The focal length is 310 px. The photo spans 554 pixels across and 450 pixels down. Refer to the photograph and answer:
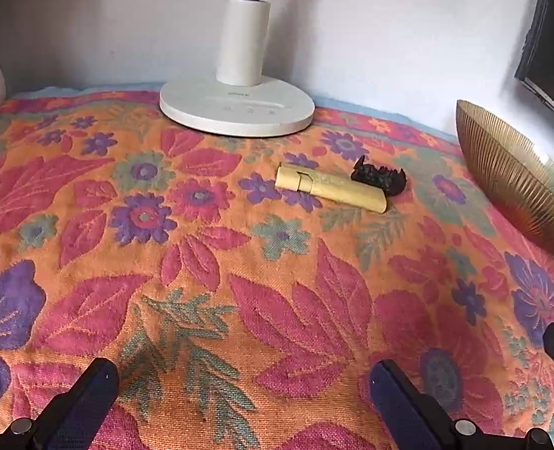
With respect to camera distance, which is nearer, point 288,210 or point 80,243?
point 80,243

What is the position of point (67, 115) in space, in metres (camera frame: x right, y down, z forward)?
(-0.201, -0.119, 0.241)

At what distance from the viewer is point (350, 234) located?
7.48 inches

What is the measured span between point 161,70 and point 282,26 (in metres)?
0.17

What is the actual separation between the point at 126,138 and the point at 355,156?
196 millimetres

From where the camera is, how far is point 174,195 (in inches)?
7.19

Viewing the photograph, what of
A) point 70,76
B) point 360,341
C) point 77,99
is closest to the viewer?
point 360,341

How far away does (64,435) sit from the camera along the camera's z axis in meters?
0.05

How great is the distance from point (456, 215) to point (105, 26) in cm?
45.7

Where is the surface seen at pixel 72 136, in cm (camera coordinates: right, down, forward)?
(-16.9, -8.3, 21.4)

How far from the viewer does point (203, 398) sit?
10.2 cm

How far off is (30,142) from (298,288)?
0.843 ft

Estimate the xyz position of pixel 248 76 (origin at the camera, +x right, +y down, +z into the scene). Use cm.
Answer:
(-2.7, -16.3, 30.8)

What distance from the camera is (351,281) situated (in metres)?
0.16

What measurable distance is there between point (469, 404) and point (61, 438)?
176 millimetres

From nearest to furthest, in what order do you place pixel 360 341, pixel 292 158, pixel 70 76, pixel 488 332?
pixel 360 341 → pixel 488 332 → pixel 292 158 → pixel 70 76

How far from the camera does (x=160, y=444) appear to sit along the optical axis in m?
0.08

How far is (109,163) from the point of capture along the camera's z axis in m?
0.20

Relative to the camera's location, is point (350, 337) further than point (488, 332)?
No

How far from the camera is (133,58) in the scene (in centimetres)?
33.9

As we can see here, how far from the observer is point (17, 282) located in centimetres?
11.4

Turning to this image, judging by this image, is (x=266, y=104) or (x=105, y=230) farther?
(x=266, y=104)

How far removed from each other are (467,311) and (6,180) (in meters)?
0.34
